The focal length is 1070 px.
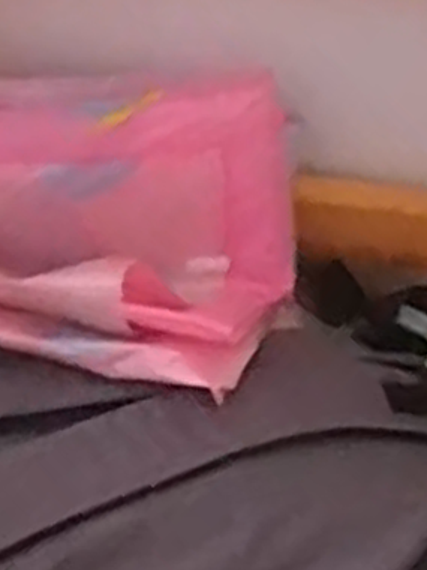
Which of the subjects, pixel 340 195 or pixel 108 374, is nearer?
pixel 108 374

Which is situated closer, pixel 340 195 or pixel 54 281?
pixel 54 281

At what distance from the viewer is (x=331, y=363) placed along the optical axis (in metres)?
0.678

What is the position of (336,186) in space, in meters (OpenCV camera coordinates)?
(0.087, -0.069, 0.766)

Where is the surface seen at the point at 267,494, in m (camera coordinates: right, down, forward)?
(0.031, 0.120, 0.608)

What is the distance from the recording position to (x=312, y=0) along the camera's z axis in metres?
0.679

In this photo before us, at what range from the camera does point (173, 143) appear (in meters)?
0.695

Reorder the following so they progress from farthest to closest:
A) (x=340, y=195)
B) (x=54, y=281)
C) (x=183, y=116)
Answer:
1. (x=340, y=195)
2. (x=183, y=116)
3. (x=54, y=281)

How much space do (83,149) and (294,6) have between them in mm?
158

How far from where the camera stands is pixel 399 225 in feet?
2.612

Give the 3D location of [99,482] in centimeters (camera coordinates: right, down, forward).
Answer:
(-6.3, 11.0, 58.7)

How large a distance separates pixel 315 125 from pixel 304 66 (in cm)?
5.9

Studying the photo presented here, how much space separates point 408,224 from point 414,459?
0.219 m

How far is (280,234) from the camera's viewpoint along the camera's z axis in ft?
2.486

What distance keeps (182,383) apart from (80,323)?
0.227 feet

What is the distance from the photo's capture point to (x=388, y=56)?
73.0cm

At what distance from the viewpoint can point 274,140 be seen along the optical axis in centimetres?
71.7

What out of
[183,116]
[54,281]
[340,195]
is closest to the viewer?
[54,281]

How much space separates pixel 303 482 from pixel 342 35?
29.1cm

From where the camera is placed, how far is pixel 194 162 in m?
0.709

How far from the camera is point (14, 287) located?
0.619m

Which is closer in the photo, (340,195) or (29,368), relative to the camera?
(29,368)

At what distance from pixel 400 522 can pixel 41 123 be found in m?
0.330
